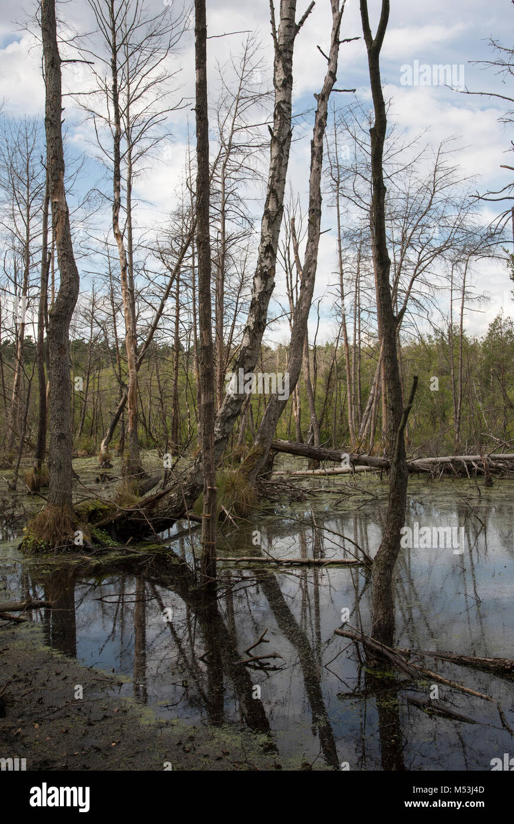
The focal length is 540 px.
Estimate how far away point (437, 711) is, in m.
2.918
